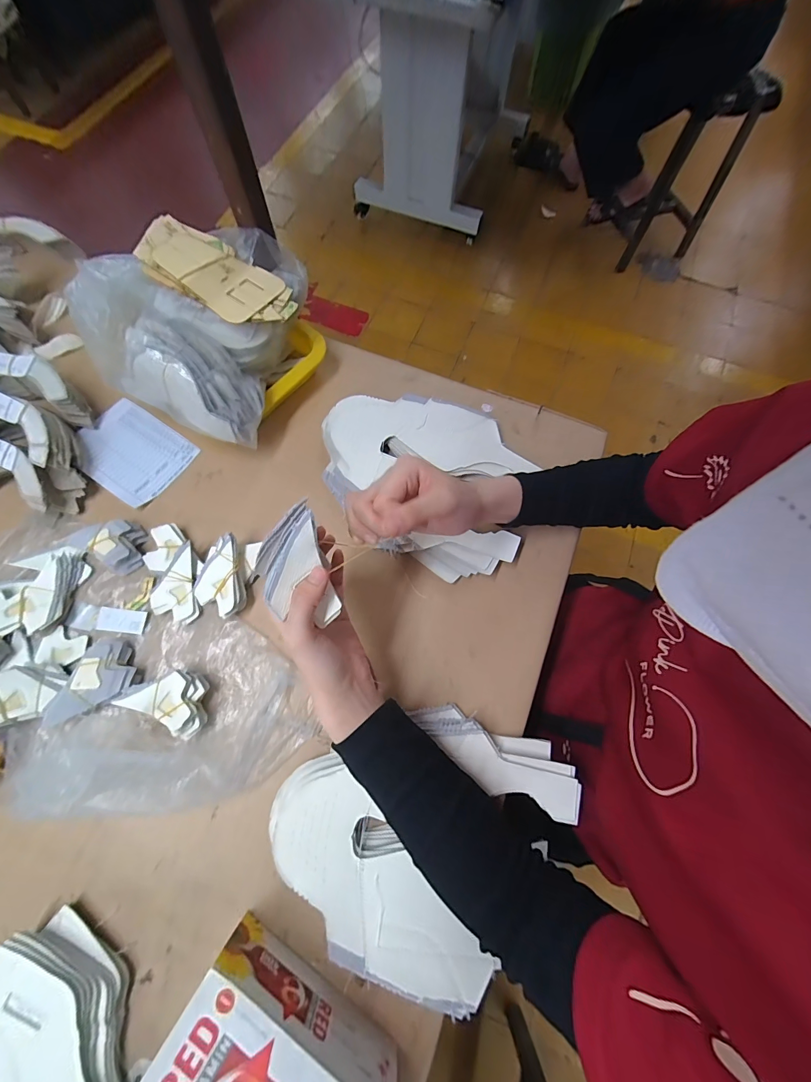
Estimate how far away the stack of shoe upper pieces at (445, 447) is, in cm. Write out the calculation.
Edge pixels: (324, 469), (537, 469)
True size ≈ 25.5 cm
Apparent size = 537 - 324 = 213 px
Focal length ≈ 380 px
Distance = focal length · true size / apparent size = 380 · 25.5 / 213 = 45.5 cm
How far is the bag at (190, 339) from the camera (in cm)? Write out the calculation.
Edge pixels: (65, 293), (307, 293)
True size ≈ 28.2 cm
Apparent size = 307 - 65 = 242 px
Distance = focal length · true size / apparent size = 380 · 28.2 / 242 = 44.3 cm
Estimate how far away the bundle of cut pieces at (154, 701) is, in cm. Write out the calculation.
Edge pixels: (111, 703), (209, 685)
True size ≈ 9.7 cm
Apparent size = √((209 - 111)² + (703 - 685)²) = 100 px
Distance = focal length · true size / apparent size = 380 · 9.7 / 100 = 36.9 cm
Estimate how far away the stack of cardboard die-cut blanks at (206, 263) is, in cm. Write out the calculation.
Edge pixels: (145, 231), (288, 320)
True size ≈ 19.1 cm
Apparent size = √((288 - 145)² + (320 - 231)²) = 168 px
Distance = focal length · true size / apparent size = 380 · 19.1 / 168 = 43.2 cm
